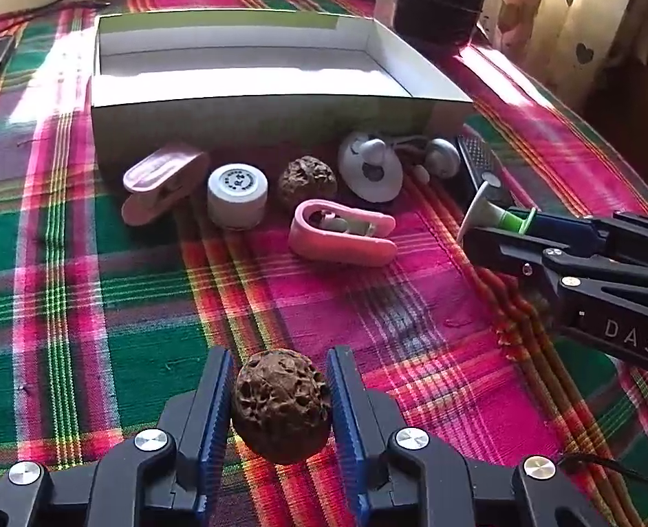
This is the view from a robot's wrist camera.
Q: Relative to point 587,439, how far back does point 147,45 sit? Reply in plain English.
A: Something like 115 mm.
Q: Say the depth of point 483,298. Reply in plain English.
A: I'd say 200 mm.
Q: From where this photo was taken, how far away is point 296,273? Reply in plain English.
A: Depth: 183 mm.
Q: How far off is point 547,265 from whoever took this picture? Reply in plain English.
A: Around 150 mm.
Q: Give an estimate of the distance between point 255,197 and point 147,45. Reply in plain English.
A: Around 200 mm.
